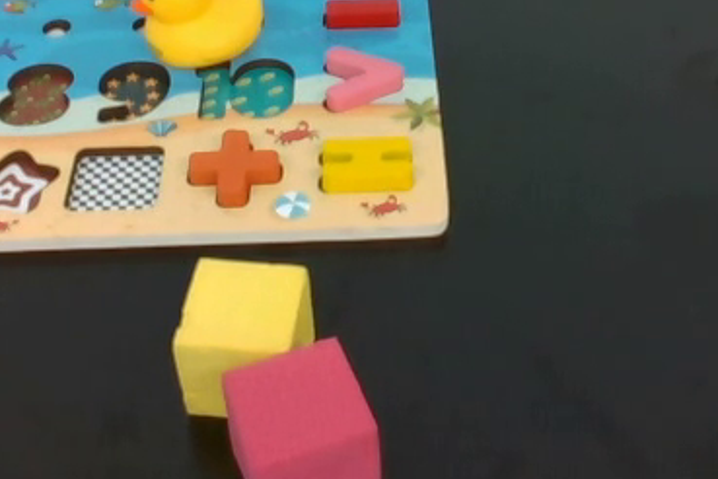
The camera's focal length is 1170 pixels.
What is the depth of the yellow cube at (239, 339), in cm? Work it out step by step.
Actual span ≈ 3.8 cm
Edges: (174, 334), (304, 344)
Apparent span = sqrt((304 - 174)^2 + (344 - 334)^2) = 130 px
Depth = focal length * actual span / apparent span = 1170 * 3.8 / 130 = 34.2 cm
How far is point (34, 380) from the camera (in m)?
0.369
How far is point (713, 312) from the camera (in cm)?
38.2
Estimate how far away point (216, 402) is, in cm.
34.9
